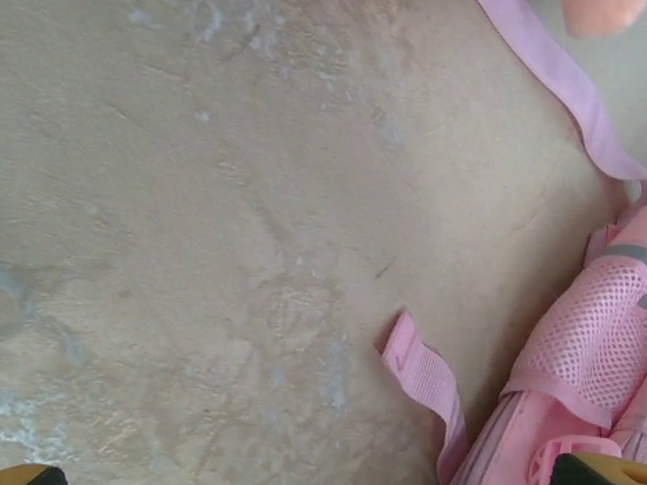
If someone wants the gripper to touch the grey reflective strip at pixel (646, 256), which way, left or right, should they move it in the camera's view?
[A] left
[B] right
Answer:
B
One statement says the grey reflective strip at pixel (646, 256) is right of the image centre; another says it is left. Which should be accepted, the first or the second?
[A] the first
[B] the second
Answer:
A
